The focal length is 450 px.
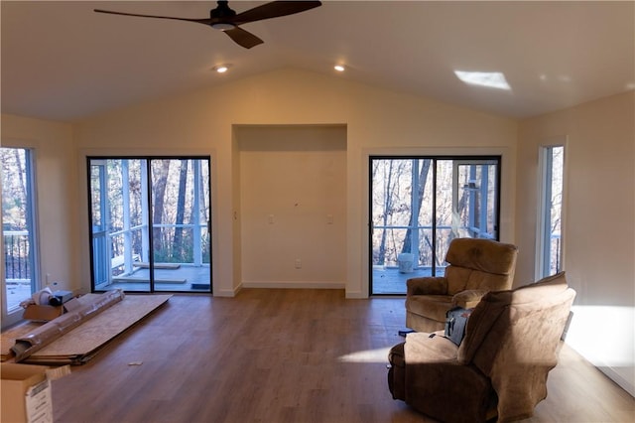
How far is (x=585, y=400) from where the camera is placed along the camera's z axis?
3.39 metres

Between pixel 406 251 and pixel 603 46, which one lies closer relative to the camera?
pixel 603 46

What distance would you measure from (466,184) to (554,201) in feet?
4.52

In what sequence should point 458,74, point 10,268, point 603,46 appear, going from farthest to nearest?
point 10,268
point 458,74
point 603,46

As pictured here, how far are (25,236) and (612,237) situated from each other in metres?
6.33

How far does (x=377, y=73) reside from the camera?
5.32 meters

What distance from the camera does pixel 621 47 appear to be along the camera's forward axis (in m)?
2.89

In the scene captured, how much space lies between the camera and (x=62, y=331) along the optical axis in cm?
464

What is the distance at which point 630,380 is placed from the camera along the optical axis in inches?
137

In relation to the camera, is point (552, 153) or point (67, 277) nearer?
point (552, 153)

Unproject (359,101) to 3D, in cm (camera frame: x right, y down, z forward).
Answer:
(58, -150, 613)

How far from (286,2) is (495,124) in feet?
13.9

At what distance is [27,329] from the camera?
4934mm

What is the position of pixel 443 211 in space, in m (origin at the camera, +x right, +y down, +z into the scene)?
(1.76, 0.01, 6.27)

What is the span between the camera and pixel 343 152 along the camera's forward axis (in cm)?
671

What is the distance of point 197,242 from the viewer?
6.59 m

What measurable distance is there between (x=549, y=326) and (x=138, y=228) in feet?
18.3

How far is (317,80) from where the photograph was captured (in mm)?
6156

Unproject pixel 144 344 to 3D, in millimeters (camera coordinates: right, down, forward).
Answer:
(-1773, 1356, 4582)

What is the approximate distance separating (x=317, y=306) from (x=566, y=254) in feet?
9.80

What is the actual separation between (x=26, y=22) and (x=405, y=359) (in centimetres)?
362

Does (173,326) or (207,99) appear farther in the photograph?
(207,99)

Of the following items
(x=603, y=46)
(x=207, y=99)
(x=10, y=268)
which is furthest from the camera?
(x=207, y=99)
